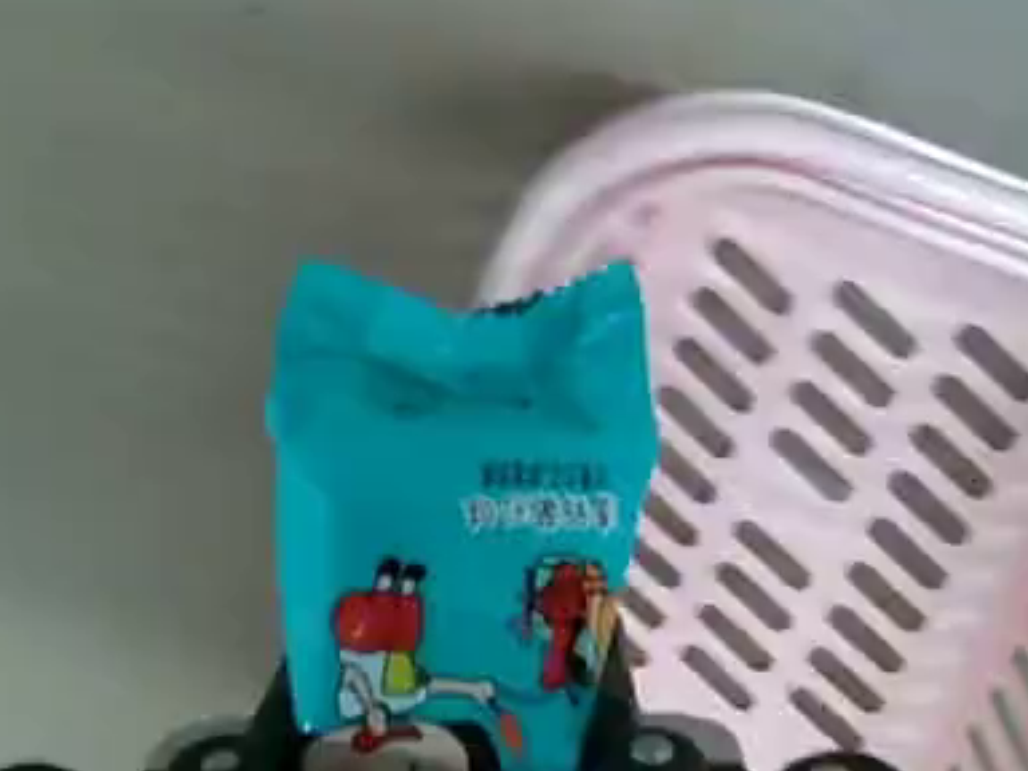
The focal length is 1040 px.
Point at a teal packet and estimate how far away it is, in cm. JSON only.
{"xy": [464, 453], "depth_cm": 12.2}
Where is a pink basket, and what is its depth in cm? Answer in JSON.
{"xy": [1013, 520], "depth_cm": 34.0}
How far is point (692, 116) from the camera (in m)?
0.18
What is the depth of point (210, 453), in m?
0.40
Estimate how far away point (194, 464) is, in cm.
40.2
